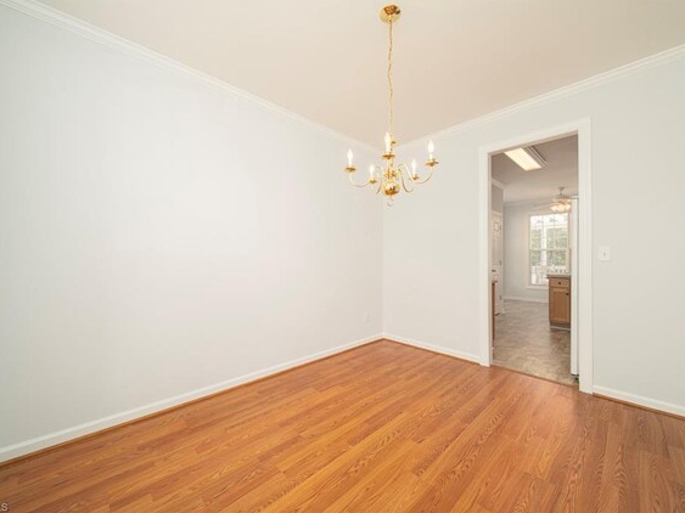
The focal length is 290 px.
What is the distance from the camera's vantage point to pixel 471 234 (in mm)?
3380

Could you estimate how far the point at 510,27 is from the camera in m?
1.97

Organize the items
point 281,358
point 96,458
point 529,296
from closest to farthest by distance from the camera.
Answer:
point 96,458
point 281,358
point 529,296

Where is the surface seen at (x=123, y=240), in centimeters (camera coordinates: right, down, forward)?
(-162, -12, 215)

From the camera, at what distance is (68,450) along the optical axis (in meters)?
1.88

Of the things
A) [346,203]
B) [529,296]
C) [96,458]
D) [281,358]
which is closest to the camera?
[96,458]

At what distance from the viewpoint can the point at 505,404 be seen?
7.88 ft

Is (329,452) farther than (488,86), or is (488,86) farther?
(488,86)

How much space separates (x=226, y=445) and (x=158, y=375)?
33.5 inches

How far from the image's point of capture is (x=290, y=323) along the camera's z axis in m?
3.20

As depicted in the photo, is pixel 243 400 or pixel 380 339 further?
pixel 380 339

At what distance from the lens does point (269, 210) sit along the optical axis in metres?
3.03

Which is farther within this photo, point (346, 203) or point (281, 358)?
point (346, 203)

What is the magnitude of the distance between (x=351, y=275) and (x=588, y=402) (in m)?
2.66

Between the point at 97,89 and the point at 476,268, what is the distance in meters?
3.79

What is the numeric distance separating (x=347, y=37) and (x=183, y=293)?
2.38 meters

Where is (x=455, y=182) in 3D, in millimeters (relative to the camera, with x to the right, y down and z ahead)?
(1408, -912, 3521)

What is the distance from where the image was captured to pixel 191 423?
2.19 metres

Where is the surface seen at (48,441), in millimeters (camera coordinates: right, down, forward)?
(-1898, 1198, 1878)

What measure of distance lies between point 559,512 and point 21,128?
12.1ft

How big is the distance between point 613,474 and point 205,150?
366cm

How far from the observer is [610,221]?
2473mm

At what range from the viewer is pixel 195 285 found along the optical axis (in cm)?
250
